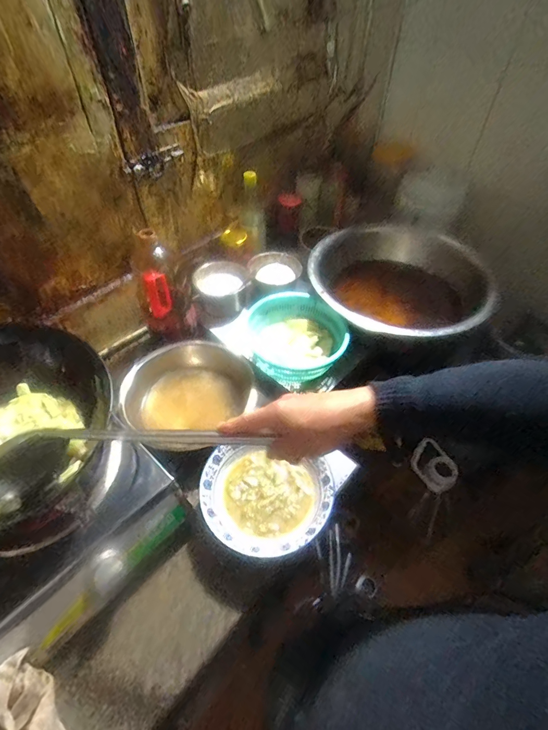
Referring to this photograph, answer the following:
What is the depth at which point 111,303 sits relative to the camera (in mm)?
869

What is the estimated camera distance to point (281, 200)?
115.6 cm

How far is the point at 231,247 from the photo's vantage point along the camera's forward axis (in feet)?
3.25

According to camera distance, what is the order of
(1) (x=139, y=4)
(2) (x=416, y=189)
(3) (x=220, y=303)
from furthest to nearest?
(2) (x=416, y=189) > (3) (x=220, y=303) > (1) (x=139, y=4)

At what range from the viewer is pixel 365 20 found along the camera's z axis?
93.2 centimetres

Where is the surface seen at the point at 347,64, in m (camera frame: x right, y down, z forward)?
(0.188, -0.775, 0.999)

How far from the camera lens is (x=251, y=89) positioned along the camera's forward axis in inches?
33.40

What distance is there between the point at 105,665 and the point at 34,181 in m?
0.75

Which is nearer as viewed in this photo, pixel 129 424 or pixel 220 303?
pixel 129 424

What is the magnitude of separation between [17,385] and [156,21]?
65.7 centimetres

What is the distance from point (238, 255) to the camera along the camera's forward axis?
3.296ft

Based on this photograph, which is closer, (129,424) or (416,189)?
(129,424)

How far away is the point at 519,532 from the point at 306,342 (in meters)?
0.55

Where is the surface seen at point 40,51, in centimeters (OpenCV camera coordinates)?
(-33.1, -44.5, 55.1)

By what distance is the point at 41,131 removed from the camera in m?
0.61

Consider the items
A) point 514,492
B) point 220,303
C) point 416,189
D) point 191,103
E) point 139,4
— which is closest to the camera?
point 514,492

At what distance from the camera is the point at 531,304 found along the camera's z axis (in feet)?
3.60

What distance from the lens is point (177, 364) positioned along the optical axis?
79.8 cm

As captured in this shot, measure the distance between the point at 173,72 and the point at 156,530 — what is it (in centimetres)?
80.5

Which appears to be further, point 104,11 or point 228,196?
point 228,196

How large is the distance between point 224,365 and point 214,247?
1.197 feet

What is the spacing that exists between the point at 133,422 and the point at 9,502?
24.2 cm

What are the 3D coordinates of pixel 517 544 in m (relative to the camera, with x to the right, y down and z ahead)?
(0.293, 0.216, 0.467)
